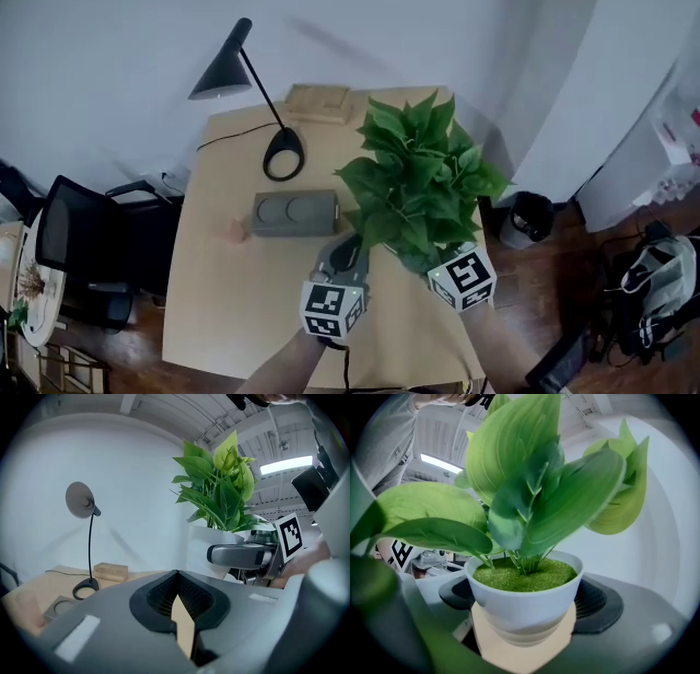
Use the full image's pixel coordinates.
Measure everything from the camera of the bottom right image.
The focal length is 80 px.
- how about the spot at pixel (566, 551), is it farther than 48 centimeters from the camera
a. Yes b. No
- a
